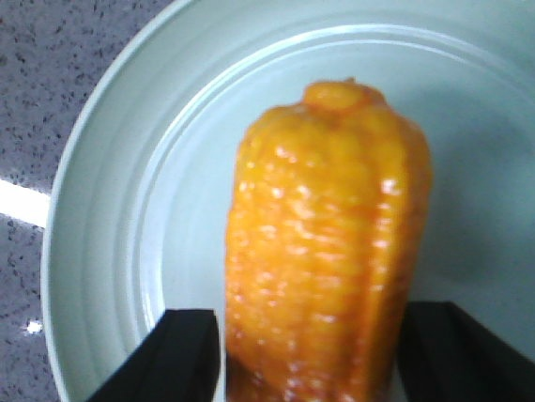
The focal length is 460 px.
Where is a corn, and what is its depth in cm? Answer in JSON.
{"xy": [326, 223], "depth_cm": 9.9}
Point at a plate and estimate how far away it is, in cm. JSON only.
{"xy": [497, 77], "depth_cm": 13.6}
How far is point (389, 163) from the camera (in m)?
0.099
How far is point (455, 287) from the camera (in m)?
0.140
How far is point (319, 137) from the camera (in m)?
0.099
